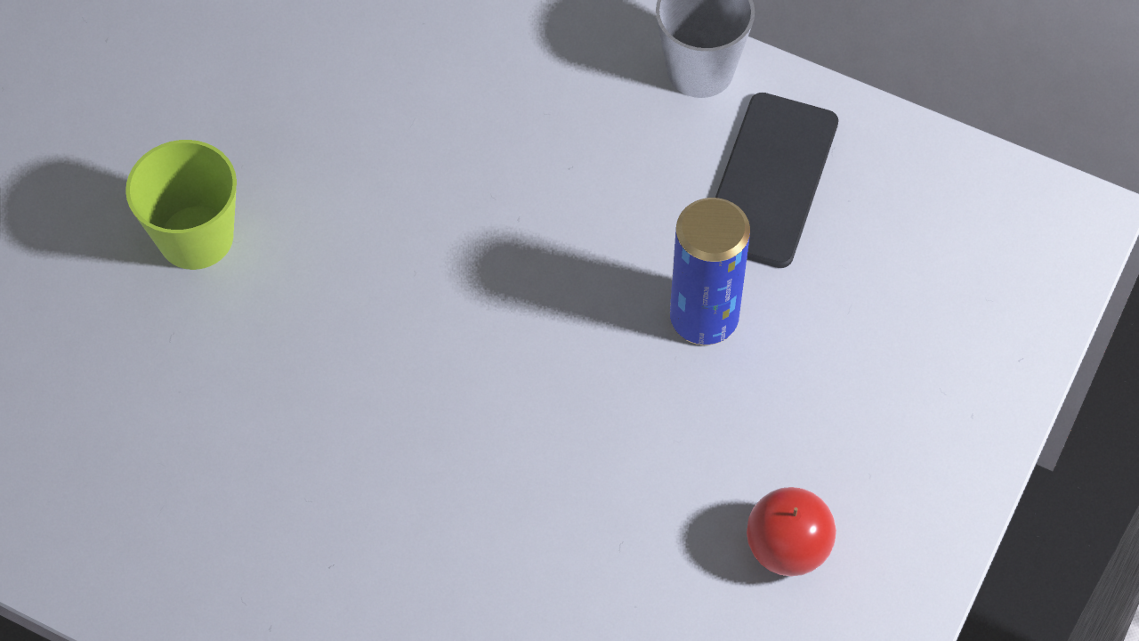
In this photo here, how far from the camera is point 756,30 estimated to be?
2232 millimetres

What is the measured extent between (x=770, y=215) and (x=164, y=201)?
0.472m

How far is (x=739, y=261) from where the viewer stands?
1.609 metres

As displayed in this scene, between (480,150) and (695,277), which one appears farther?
(480,150)

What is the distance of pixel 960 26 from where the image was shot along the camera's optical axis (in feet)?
6.812

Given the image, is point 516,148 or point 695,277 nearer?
point 695,277

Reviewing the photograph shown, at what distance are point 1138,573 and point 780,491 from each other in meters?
0.286

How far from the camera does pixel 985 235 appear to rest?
175.5cm

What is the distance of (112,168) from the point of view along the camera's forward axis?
1788mm

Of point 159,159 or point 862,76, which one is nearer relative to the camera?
point 159,159

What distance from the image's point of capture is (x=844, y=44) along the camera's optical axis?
218.3cm

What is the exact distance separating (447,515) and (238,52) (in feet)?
1.483

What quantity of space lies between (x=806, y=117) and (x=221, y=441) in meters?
0.531

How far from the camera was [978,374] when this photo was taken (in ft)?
5.564

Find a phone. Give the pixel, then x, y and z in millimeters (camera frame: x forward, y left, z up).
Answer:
(777,172), at (1774, -164, 117)

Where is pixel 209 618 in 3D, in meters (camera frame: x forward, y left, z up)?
(1.604, 0.257, -0.212)

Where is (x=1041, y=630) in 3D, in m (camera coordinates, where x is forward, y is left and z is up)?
(2.576, -0.541, -0.355)

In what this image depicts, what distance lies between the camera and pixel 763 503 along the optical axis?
159.2cm
